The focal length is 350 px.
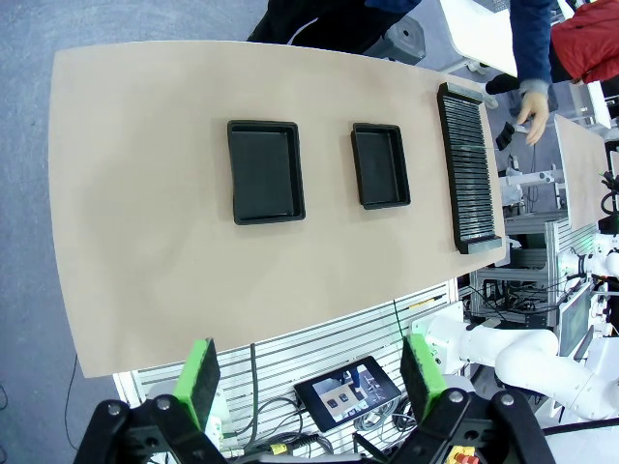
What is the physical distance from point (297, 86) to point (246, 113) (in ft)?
0.444

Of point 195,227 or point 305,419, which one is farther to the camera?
point 305,419

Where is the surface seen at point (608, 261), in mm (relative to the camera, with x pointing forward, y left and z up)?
(1368, -1606, -133)

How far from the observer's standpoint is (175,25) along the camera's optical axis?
135.1 cm

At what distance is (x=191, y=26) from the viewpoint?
1.388 m

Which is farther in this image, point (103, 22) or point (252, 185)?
point (103, 22)

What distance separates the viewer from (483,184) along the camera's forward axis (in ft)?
3.104

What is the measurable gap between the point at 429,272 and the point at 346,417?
420mm

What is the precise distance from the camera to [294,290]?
0.679 metres

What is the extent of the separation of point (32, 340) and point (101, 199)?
110.1cm

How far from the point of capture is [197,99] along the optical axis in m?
0.590

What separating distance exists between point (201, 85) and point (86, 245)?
1.165 feet

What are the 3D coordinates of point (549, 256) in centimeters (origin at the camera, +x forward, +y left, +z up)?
(161.1, -133.2, -11.1)

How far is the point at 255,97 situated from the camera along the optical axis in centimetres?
64.5

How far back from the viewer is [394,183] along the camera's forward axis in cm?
80.4

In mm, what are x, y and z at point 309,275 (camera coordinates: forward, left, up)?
(696, -1, -77)

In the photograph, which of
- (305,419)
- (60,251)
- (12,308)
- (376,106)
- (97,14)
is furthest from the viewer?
(97,14)

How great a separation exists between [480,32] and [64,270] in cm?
146.8

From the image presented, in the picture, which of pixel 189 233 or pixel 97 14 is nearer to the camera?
pixel 189 233

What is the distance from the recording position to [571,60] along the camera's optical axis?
60.00 inches

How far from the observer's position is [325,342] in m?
0.868

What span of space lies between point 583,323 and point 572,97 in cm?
319.5

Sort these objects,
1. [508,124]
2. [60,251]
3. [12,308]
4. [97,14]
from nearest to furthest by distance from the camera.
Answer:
1. [60,251]
2. [12,308]
3. [97,14]
4. [508,124]
